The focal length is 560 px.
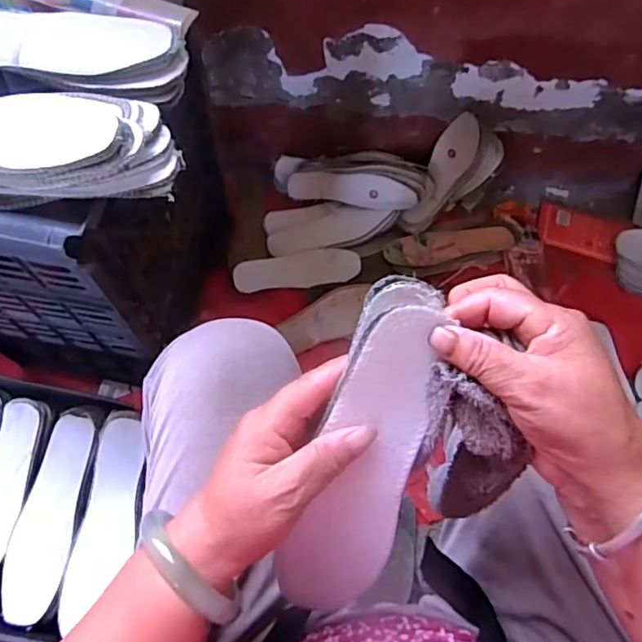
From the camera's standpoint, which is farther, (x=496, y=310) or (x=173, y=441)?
(x=173, y=441)

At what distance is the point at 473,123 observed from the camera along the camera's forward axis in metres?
0.886

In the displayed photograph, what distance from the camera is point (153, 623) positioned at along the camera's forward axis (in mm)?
299

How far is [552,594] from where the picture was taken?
408 millimetres

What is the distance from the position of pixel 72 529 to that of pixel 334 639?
40.5 cm

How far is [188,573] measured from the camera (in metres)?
0.308

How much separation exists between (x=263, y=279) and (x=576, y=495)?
688 mm

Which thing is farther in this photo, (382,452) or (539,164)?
(539,164)

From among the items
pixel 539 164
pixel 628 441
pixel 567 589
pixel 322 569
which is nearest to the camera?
pixel 628 441

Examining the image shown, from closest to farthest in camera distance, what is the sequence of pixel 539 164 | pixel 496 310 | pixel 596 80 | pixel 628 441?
pixel 628 441
pixel 496 310
pixel 596 80
pixel 539 164

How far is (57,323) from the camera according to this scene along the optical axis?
682 mm

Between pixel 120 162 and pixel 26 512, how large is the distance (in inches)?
18.06

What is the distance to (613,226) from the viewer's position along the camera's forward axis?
1029 mm

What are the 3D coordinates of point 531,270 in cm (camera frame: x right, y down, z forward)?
(35.4, -9.3, 96.1)

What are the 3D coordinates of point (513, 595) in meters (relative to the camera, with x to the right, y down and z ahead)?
(0.136, 0.193, 0.428)

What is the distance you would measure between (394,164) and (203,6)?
401mm

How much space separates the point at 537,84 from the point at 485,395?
717 millimetres

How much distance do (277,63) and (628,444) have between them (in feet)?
2.407

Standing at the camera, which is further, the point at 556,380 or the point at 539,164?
the point at 539,164

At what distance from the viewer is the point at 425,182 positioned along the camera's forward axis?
3.123 ft

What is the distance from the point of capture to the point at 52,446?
688 mm

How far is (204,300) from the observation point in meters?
0.908

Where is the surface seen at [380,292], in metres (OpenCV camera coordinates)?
(0.033, -0.018, 0.313)
